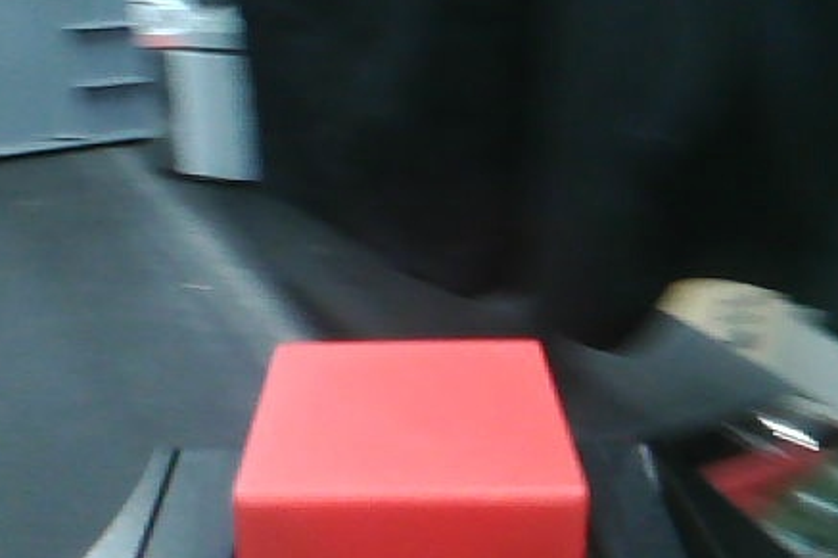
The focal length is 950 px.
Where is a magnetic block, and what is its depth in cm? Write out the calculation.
Location: (409, 497)
Opposite edges: (236, 541), (583, 541)
Size in the image = 583 - 236 = 347 px
Real size ≈ 3.2 cm
Distance from the camera = focal length · real size / size in the image = 950 · 3.2 / 347 = 8.8 cm
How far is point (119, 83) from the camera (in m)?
1.108
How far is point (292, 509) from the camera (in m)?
0.083
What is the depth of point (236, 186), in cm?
100.6
